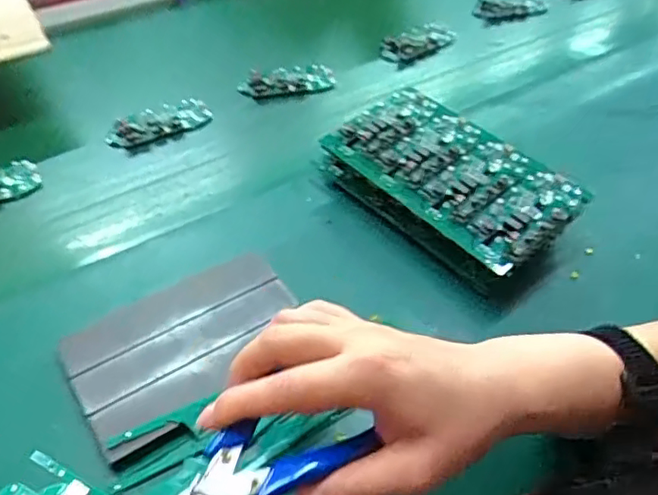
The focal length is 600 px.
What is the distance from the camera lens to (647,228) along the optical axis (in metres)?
0.565

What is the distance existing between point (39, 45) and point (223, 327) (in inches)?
12.83

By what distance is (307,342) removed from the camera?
0.919 ft

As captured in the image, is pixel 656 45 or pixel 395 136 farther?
pixel 656 45

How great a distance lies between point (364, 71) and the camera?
0.666 meters

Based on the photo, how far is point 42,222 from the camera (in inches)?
20.00

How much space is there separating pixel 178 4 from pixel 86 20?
11.7cm

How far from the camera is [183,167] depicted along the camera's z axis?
0.542 metres

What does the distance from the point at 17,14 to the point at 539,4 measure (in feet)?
1.881

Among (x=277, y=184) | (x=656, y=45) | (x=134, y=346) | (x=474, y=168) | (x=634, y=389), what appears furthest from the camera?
(x=656, y=45)

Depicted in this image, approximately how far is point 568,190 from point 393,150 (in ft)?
0.445

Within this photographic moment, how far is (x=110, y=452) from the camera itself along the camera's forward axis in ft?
1.120

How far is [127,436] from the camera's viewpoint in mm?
345

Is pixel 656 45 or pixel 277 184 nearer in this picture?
pixel 277 184

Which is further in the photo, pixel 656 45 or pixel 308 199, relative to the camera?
pixel 656 45

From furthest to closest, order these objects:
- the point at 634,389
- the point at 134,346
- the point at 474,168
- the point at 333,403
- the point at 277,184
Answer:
the point at 277,184
the point at 474,168
the point at 134,346
the point at 634,389
the point at 333,403

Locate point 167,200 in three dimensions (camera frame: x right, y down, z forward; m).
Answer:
(-0.135, -0.039, 0.505)

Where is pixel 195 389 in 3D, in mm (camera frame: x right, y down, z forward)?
(-81, 86, 369)

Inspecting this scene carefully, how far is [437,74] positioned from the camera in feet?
2.157

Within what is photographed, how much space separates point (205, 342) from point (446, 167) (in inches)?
8.89

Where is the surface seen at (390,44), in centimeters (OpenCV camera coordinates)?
(6.9, -22.9, 68.2)

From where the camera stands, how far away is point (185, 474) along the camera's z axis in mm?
343

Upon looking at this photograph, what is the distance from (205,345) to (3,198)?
0.804ft
